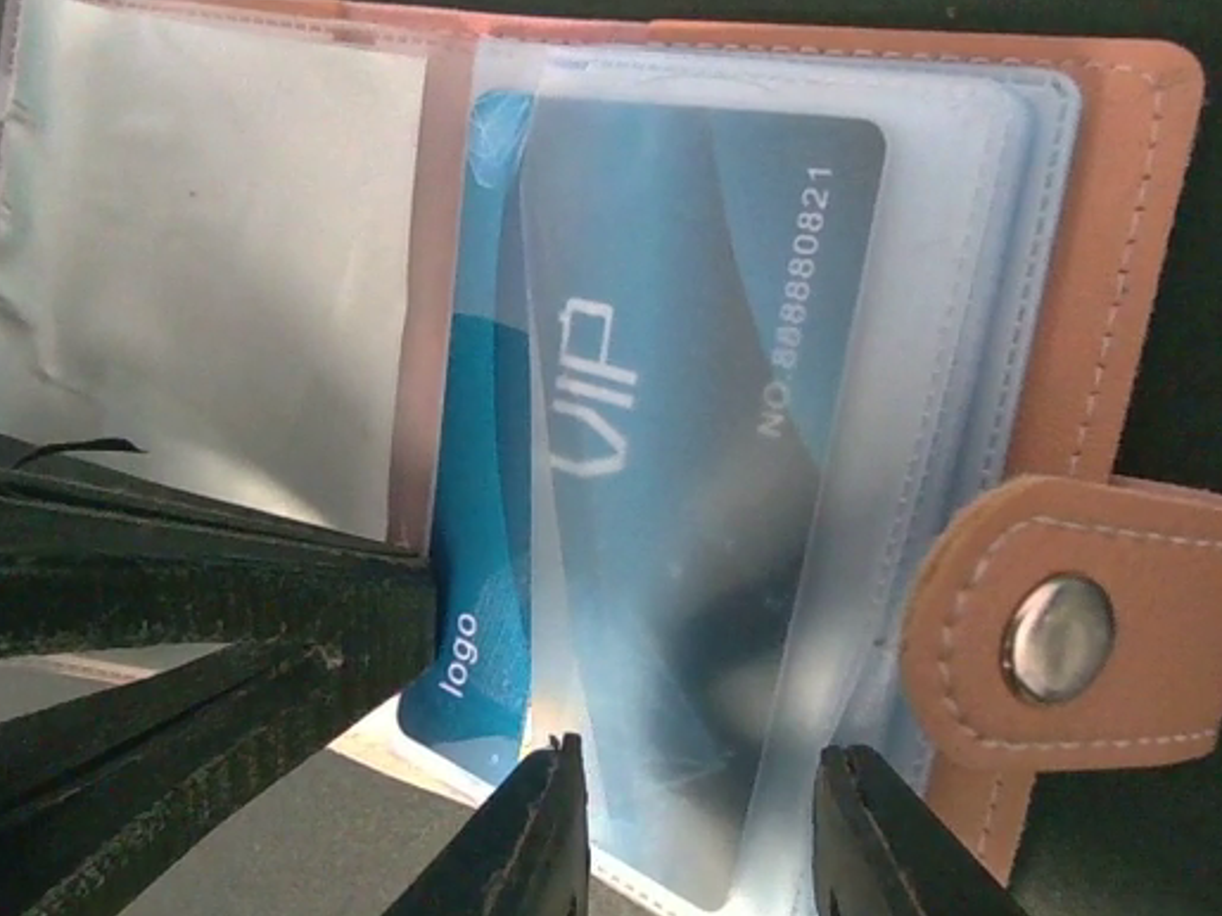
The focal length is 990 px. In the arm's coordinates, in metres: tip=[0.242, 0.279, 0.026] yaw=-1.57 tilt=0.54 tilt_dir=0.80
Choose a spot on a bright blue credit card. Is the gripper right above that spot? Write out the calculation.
Bright blue credit card: at (675, 250)
Going straight down, the gripper lands at: (744, 789)
Gap right in the image ≈ -0.008 m
Gap up in the image ≈ 0.057 m
Image right, in the arm's axes = (cos(yaw), sin(yaw)) = (cos(-1.57), sin(-1.57)) = (0.001, -1.000)
Image up, in the arm's axes = (-sin(yaw), cos(yaw)) = (1.000, 0.001)
Move = gap right × image right + gap up × image up = -0.008 × (0.001, -1.000) + 0.057 × (1.000, 0.001) = (0.057, 0.008) m
New position = tip + move = (0.242, 0.279) + (0.057, 0.008) = (0.299, 0.287) m
Distance to move = √(0.057² + 0.008²) = 0.058 m
Lined up (within 0.02 m)? 0.058 ≥ 0.02, so no
